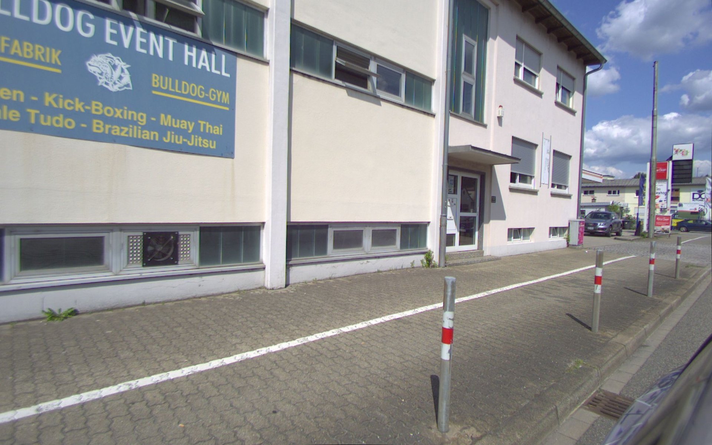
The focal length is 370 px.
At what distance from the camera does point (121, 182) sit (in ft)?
14.8

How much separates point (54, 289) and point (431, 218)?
6945mm

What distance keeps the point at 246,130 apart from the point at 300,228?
1.78m

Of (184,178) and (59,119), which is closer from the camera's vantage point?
(59,119)

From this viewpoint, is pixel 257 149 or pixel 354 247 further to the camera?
pixel 354 247

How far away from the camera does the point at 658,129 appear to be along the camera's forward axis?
76.6 ft

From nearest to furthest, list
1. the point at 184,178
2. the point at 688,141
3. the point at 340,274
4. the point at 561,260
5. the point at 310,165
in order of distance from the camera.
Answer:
1. the point at 184,178
2. the point at 310,165
3. the point at 340,274
4. the point at 561,260
5. the point at 688,141

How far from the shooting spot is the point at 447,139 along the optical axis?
841cm

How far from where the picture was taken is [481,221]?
34.0ft

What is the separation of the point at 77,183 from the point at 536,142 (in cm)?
1258

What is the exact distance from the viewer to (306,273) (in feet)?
20.9

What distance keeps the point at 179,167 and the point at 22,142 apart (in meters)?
1.59

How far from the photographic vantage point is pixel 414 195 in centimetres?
823

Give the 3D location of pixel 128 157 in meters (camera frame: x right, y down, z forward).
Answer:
(-2.77, -0.72, 4.56)

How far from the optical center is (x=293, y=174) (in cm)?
613

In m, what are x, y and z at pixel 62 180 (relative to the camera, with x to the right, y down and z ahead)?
(-3.26, -0.42, 4.15)

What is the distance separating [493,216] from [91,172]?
950cm

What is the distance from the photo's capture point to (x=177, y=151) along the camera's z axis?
496 centimetres

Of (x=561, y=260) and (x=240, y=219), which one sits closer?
(x=240, y=219)

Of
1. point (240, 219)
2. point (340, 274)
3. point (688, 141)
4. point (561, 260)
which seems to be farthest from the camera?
point (688, 141)

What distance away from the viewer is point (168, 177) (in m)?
4.88

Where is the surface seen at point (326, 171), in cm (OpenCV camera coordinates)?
(-45, -80, 658)

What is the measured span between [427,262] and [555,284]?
2642 mm
